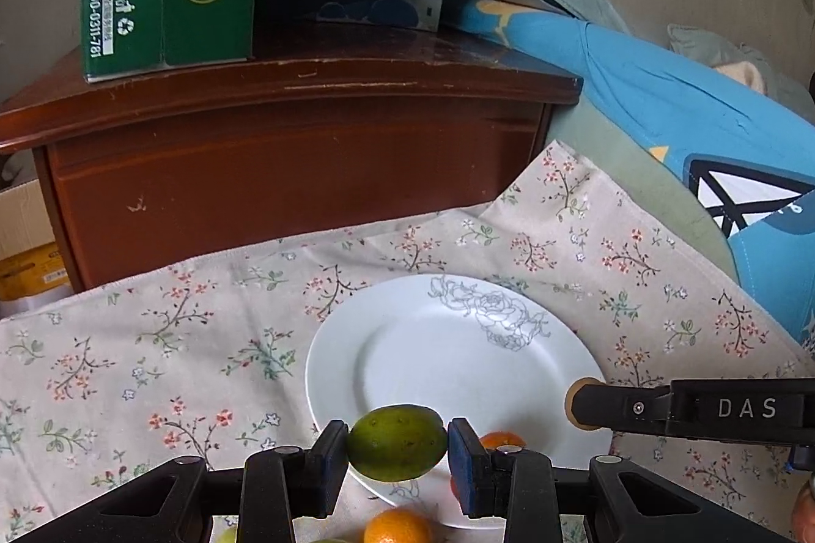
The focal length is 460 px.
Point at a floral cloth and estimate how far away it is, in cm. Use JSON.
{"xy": [69, 398], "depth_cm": 24.2}
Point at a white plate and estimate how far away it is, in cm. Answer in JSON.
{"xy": [460, 346], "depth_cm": 32.1}
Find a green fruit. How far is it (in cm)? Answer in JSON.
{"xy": [395, 443], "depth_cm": 13.9}
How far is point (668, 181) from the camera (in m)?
0.324
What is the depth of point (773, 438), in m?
0.098
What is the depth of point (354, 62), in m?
0.278
